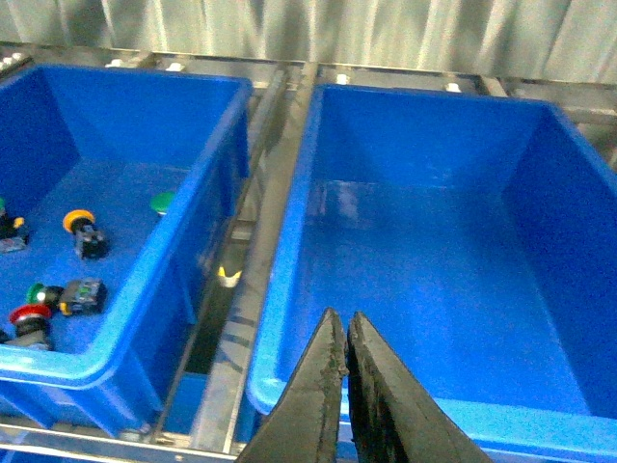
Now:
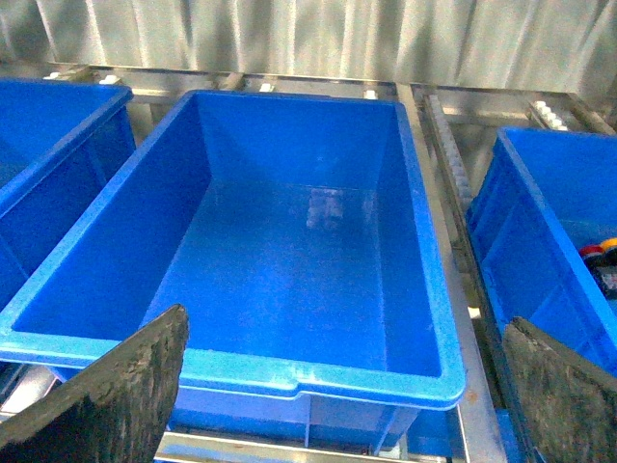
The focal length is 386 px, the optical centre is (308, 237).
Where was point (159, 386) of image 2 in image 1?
on the gripper
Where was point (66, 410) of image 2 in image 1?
on the gripper
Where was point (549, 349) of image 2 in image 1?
on the gripper
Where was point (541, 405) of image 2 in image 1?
on the gripper
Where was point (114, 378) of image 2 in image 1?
on the gripper
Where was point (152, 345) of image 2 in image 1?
on the gripper
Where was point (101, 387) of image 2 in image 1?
on the gripper
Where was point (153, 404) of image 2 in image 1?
on the gripper
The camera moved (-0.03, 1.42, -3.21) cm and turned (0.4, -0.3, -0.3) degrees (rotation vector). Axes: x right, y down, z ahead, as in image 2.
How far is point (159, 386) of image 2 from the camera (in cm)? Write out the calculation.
In image 1: it moves with the camera, so can't triangulate
Depth ≈ 8.4 cm
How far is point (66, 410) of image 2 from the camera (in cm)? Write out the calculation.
In image 1: it moves with the camera, so can't triangulate
Depth ≈ 6.3 cm
